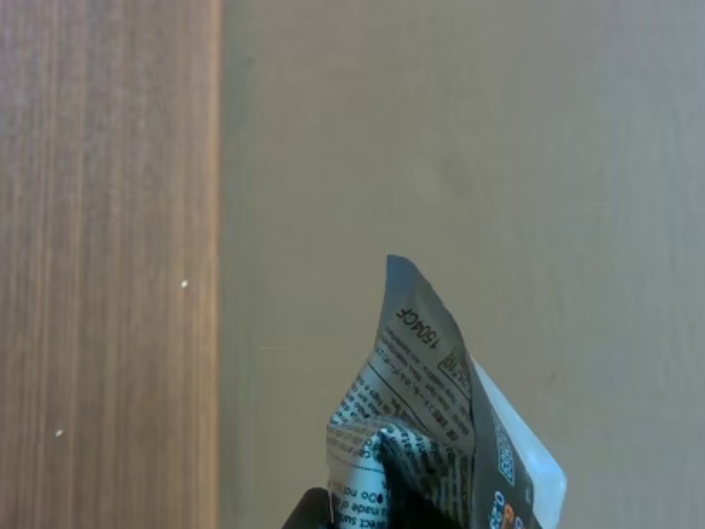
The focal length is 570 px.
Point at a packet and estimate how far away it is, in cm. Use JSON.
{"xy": [426, 418], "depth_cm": 9.5}
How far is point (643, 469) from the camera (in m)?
0.25
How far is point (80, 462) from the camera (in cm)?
19.3
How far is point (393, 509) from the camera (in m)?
0.08
